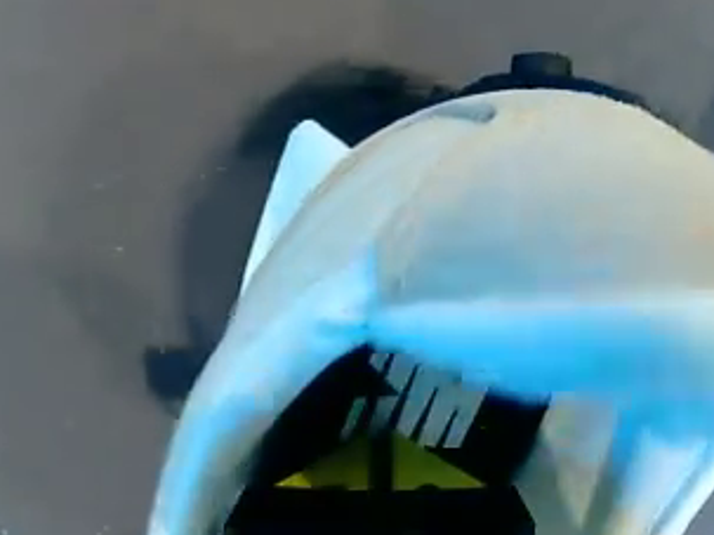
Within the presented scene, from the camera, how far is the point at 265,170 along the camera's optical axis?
5.23 inches

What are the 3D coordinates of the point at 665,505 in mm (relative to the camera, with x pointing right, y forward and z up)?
(48, 60, -38)

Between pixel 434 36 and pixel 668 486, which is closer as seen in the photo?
pixel 668 486

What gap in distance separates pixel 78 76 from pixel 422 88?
0.10 meters

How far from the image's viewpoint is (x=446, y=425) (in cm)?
10.0

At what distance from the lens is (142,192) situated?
0.13 m

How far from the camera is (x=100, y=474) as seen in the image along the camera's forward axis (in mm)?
147

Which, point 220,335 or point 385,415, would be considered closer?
point 385,415

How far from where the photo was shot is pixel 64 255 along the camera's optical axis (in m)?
0.13

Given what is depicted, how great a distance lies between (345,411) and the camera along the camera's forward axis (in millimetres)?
101

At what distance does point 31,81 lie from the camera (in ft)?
0.40

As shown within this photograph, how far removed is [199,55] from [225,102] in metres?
0.02

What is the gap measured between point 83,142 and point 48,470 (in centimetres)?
11.7

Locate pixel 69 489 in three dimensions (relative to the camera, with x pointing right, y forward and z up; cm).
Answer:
(-10.6, 14.7, -8.1)

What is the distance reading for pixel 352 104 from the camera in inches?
5.17

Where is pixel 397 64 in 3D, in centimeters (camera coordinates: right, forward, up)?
(1.1, 13.0, 5.6)

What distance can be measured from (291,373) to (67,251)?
11.6cm

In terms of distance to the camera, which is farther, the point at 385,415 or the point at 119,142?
the point at 119,142

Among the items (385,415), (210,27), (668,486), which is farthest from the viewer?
(210,27)

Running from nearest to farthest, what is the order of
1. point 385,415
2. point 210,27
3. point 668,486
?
point 668,486 → point 385,415 → point 210,27

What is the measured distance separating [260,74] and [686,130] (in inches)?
5.52

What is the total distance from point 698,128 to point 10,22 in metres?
0.24

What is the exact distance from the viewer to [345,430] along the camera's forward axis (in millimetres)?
102
